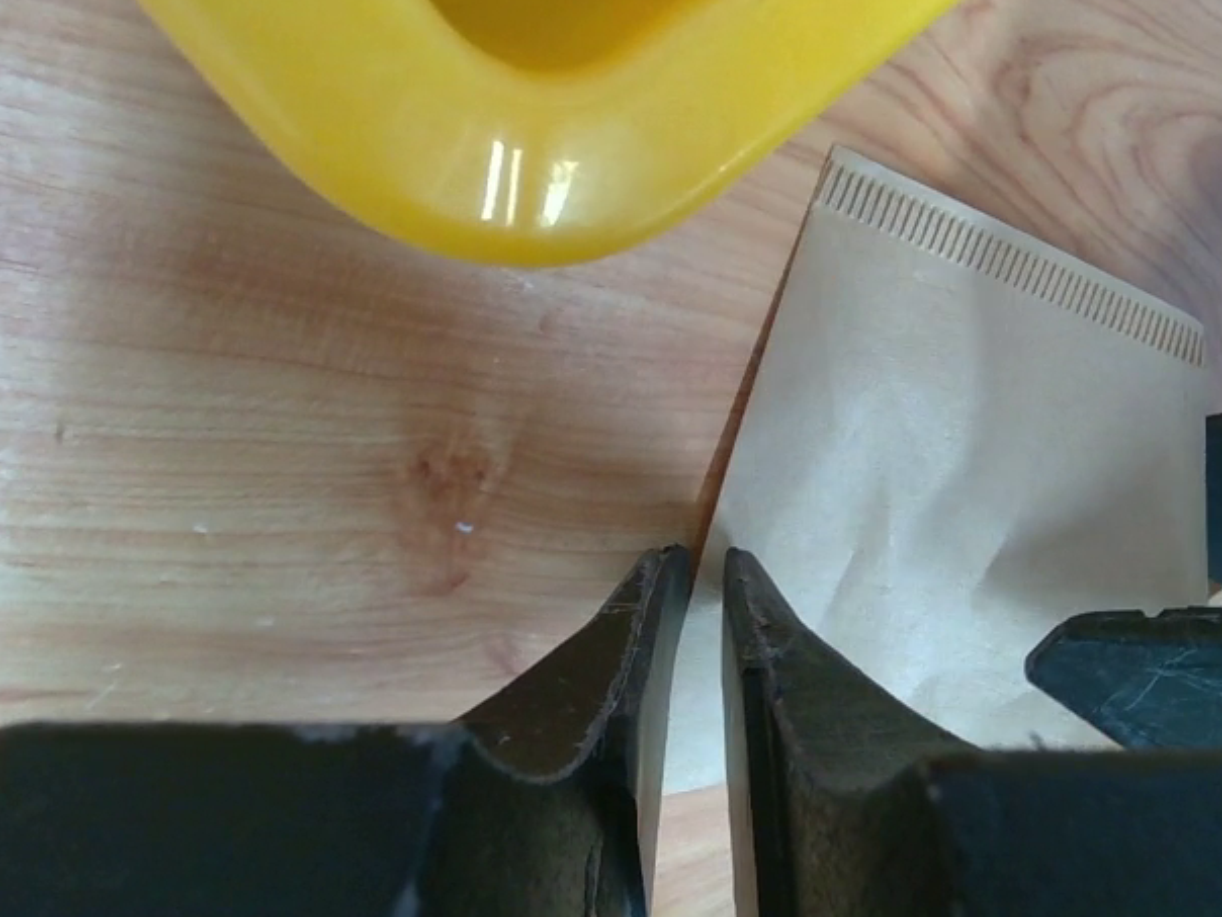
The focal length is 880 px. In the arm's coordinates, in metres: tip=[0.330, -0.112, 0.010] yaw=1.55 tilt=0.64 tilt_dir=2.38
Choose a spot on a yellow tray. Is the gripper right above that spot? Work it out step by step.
Yellow tray: pixel (516, 108)
Spot straight below the gripper: (686, 555)
Error right in the picture ~ -0.043 m
Error up in the picture ~ 0.075 m
Picture right, in the arm's axes = (cos(yaw), sin(yaw)) = (cos(1.55), sin(1.55)) = (0.021, 1.000)
Picture up, in the arm's axes = (-sin(yaw), cos(yaw)) = (-1.000, 0.021)
Move = error right * picture right + error up * picture up = -0.043 * (0.021, 1.000) + 0.075 * (-1.000, 0.021) = (-0.076, -0.041) m
Goal = tip + move = (0.330, -0.112) + (-0.076, -0.041) = (0.254, -0.153) m
Distance to move = sqrt((-0.076)**2 + (-0.041)**2) = 0.086 m
Lined up (within 0.02 m)? 0.086 >= 0.02, so no
